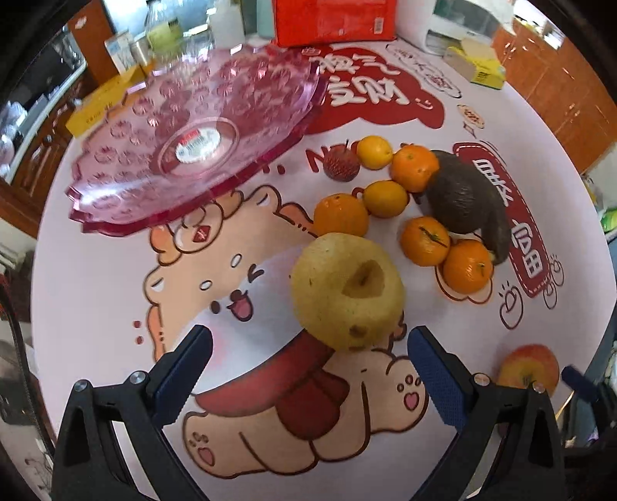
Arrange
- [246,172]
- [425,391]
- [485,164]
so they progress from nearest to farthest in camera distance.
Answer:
[246,172], [425,391], [485,164]

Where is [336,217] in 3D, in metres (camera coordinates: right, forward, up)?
(0.020, 0.159, 0.030)

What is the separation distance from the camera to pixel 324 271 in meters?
0.121

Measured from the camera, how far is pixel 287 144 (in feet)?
0.434

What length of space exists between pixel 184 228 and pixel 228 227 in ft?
0.141

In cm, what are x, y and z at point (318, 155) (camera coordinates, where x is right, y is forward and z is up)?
(1.1, 21.5, 10.3)

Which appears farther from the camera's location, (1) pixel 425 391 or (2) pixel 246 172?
(1) pixel 425 391

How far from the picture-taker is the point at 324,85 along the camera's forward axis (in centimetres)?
15.5

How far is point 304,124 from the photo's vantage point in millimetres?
140

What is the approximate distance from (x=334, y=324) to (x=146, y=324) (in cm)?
16.2

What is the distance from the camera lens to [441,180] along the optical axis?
0.481 ft

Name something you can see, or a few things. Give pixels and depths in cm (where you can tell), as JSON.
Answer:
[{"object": "dark avocado", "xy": [458, 200], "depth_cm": 14.0}, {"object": "dark banana", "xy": [499, 234], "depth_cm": 16.5}, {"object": "yellow box", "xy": [95, 105]}, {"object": "tissue box", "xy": [478, 63]}, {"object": "red package", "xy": [333, 17]}, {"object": "yellow pear", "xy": [347, 291], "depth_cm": 12.1}]

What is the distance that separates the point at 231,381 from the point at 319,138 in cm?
23.8

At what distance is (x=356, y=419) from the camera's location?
5.77 inches

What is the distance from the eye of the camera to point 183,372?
0.256 ft

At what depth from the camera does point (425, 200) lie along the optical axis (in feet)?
0.660

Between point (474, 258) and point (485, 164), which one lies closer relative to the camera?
point (474, 258)

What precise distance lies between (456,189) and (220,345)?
208 millimetres
